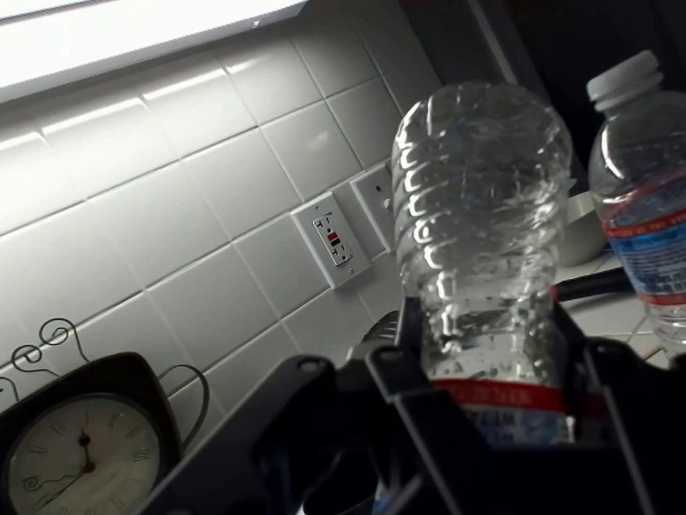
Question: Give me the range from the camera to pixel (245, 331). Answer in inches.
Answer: It's about 26.0 inches away.

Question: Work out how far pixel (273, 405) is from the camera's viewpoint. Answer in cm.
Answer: It's about 10.7 centimetres away.

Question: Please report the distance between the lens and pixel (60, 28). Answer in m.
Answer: 0.545 metres from the camera.

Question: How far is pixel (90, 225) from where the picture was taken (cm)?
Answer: Maybe 61.0 centimetres.

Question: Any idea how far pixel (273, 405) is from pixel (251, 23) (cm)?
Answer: Close to 72.2 centimetres.

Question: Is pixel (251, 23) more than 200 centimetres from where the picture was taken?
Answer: No.

